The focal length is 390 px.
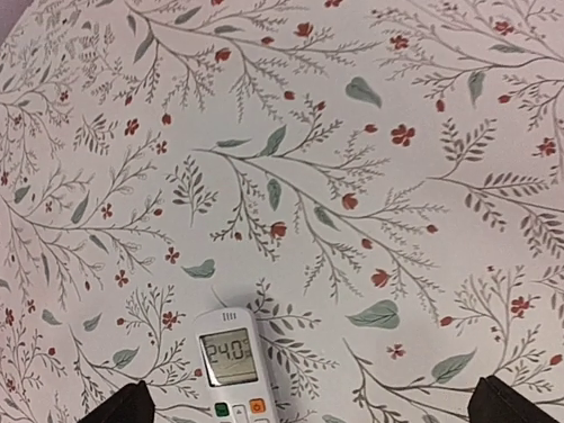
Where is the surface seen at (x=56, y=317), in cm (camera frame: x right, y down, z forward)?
(-21.6, 10.1, 31.6)

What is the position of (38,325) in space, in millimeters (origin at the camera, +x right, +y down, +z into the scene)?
(-245, 113, 322)

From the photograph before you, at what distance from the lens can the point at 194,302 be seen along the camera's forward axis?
27.7cm

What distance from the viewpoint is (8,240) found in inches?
14.13

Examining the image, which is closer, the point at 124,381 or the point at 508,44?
the point at 508,44

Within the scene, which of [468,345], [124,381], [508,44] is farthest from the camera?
[124,381]

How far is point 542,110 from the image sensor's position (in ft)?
0.753

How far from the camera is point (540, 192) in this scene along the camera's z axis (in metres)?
0.221

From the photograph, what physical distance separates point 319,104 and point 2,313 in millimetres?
397

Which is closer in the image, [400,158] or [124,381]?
[400,158]

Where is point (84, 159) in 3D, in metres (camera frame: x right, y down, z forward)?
(-0.193, -0.051, 0.341)

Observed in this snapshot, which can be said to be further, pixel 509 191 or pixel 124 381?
pixel 124 381

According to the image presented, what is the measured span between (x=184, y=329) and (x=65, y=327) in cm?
13.4

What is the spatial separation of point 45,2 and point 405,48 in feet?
1.735

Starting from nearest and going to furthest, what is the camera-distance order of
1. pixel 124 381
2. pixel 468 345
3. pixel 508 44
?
pixel 468 345, pixel 508 44, pixel 124 381

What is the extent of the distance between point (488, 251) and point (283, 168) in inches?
6.07

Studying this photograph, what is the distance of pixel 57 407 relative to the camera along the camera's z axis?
29.8 centimetres

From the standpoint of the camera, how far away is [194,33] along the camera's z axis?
33.4 cm

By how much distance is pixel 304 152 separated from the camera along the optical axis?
0.903ft

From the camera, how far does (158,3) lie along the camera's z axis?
36.1 centimetres

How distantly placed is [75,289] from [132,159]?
13.0 centimetres

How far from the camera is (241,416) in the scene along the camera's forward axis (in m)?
0.228

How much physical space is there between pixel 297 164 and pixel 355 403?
0.171 metres
